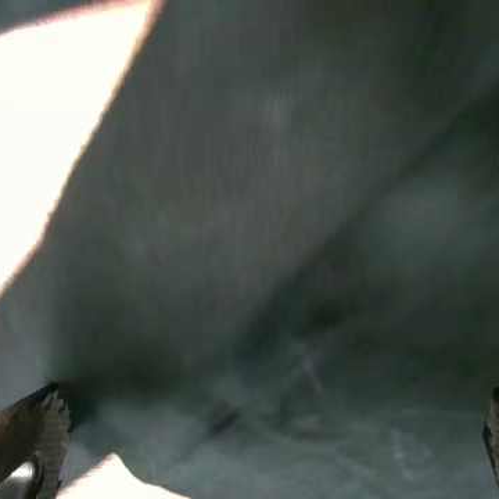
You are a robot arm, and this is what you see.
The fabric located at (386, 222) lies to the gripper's right.
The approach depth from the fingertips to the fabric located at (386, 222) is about 3.6 cm.
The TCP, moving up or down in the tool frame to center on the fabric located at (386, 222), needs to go 2.8 cm up.
